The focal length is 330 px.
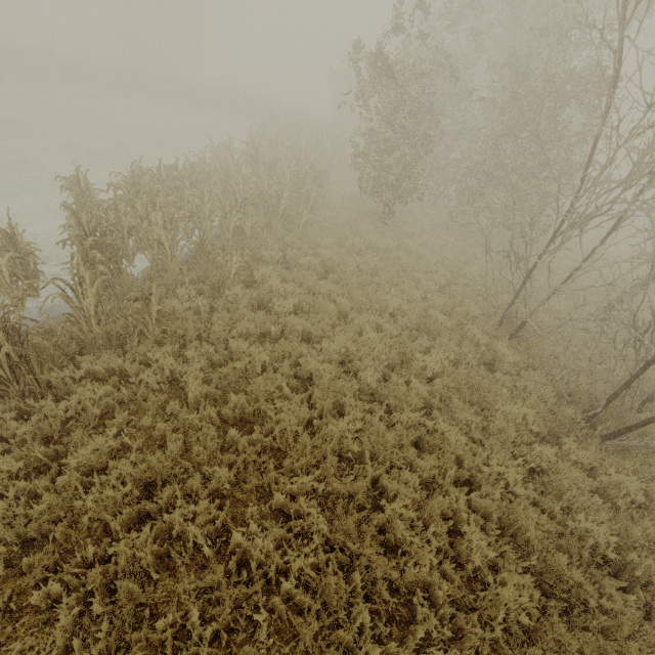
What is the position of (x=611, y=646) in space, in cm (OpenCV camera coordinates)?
(298, 335, 344)

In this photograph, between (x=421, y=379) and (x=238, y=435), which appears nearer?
(x=238, y=435)

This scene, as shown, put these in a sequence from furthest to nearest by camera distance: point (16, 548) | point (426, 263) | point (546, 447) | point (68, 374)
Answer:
point (426, 263) > point (546, 447) > point (68, 374) > point (16, 548)

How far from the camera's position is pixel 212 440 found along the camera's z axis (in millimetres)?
4984

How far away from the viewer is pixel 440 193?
51.0ft

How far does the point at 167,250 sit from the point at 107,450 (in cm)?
500

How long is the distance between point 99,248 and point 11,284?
1.60m

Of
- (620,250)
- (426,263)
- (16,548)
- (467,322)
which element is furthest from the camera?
(620,250)

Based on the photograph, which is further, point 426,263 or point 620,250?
point 620,250

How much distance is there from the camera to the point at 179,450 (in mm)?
4754

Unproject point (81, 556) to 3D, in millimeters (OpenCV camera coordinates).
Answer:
(-2679, 2490, 3564)

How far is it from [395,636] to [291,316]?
5.15m

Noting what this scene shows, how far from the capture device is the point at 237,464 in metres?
4.32

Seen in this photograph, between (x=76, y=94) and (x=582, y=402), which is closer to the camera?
(x=582, y=402)

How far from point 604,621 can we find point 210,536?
15.7 ft

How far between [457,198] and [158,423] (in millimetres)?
13495

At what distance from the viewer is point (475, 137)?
14.1 m

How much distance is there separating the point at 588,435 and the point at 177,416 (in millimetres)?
7720

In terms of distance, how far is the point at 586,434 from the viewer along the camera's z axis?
6609mm

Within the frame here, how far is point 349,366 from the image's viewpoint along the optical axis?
21.9 ft

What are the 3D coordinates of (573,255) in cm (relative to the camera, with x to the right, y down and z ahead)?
(1083, -317, 1441)
